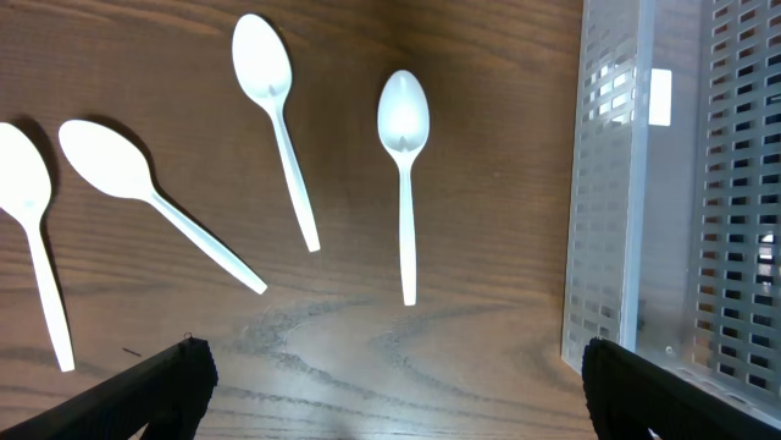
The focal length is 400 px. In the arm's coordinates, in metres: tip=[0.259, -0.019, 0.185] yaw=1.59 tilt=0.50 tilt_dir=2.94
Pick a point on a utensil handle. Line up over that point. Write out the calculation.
Utensil handle: pixel (221, 254)
Where the gripper would land: (360, 276)
Error right in the image ~ -0.099 m
Error up in the image ~ 0.016 m
Image right, in the arm's axes = (cos(yaw), sin(yaw)) = (cos(1.59), sin(1.59)) = (-0.019, 1.000)
Image up, in the arm's axes = (-sin(yaw), cos(yaw)) = (-1.000, -0.019)
Move = error right * image right + error up * image up = -0.099 * (-0.019, 1.000) + 0.016 * (-1.000, -0.019) = (-0.014, -0.099) m
New position = tip + move = (0.259, -0.019) + (-0.014, -0.099) = (0.245, -0.118) m
Length of the move = sqrt((-0.014)**2 + (-0.099)**2) = 0.100 m
Lined up before moving (within 0.02 m)? 0.100 >= 0.02, so no
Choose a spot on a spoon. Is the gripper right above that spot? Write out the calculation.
Spoon: pixel (106, 159)
Where the gripper would land: (360, 276)
Error right in the image ~ -0.174 m
Error up in the image ~ 0.080 m
Image right, in the arm's axes = (cos(yaw), sin(yaw)) = (cos(1.59), sin(1.59)) = (-0.019, 1.000)
Image up, in the arm's axes = (-sin(yaw), cos(yaw)) = (-1.000, -0.019)
Move = error right * image right + error up * image up = -0.174 * (-0.019, 1.000) + 0.080 * (-1.000, -0.019) = (-0.077, -0.176) m
New position = tip + move = (0.259, -0.019) + (-0.077, -0.176) = (0.182, -0.195) m
Length of the move = sqrt((-0.077)**2 + (-0.176)**2) = 0.192 m
Lined up (within 0.02 m)? 0.192 >= 0.02, so no
